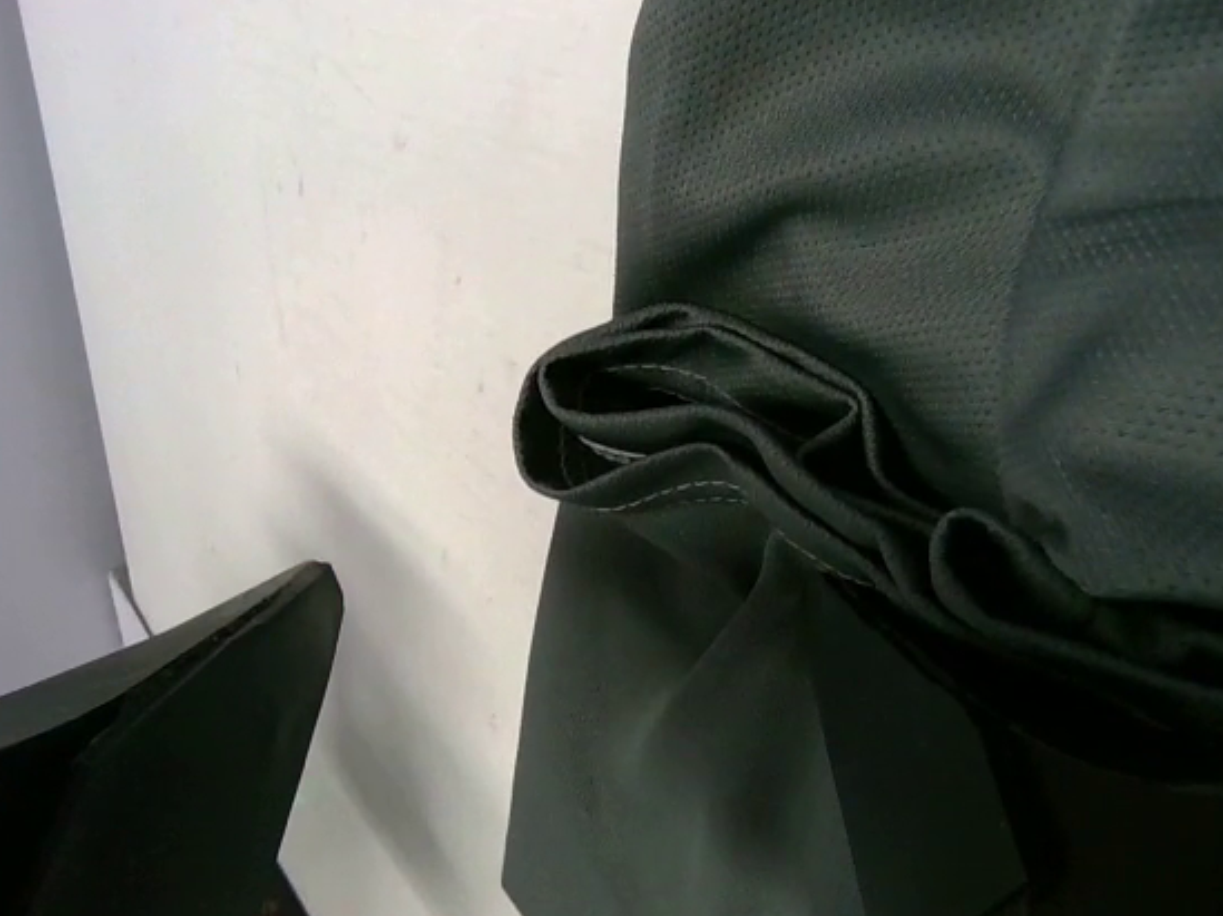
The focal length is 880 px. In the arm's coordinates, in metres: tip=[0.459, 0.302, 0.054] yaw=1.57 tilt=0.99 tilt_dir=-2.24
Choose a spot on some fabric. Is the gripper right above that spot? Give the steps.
Fabric: at (956, 348)
Spot straight below the gripper: (667, 549)
Offset right in the picture ~ 0.053 m
Offset up in the picture ~ 0.046 m
Picture right, in the arm's axes = (cos(yaw), sin(yaw)) = (cos(1.57), sin(1.57)) = (0.001, 1.000)
Picture up, in the arm's axes = (-sin(yaw), cos(yaw)) = (-1.000, 0.001)
Move = offset right * picture right + offset up * picture up = 0.053 * (0.001, 1.000) + 0.046 * (-1.000, 0.001) = (-0.046, 0.053) m
Goal = tip + move = (0.459, 0.302) + (-0.046, 0.053) = (0.413, 0.355) m
Distance to move = sqrt((-0.046)**2 + 0.053**2) = 0.070 m
Lined up (within 0.02 m)? 0.070 >= 0.02, so no
